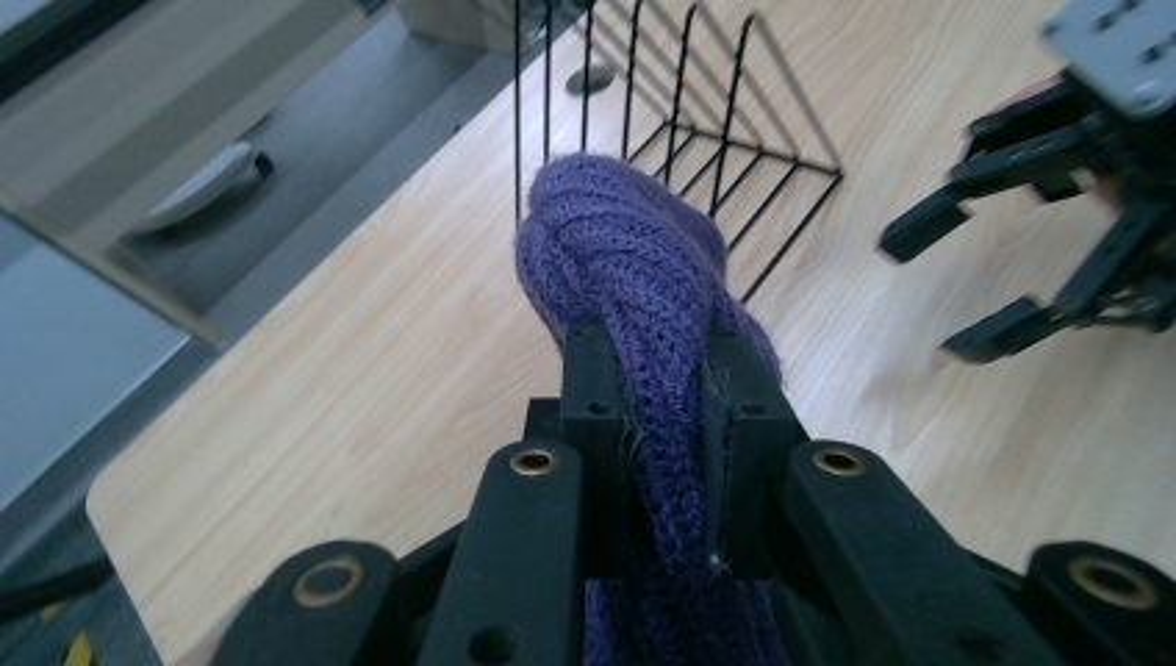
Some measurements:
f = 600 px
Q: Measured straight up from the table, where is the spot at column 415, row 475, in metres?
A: It's 0.00 m up.
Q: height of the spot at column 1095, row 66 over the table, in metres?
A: Its height is 0.16 m.
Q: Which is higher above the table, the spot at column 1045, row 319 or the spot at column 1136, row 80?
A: The spot at column 1136, row 80 is higher.
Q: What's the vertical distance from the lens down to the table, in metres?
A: The camera is at 0.33 m.
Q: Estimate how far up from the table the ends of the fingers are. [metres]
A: I'd estimate 0.24 m.
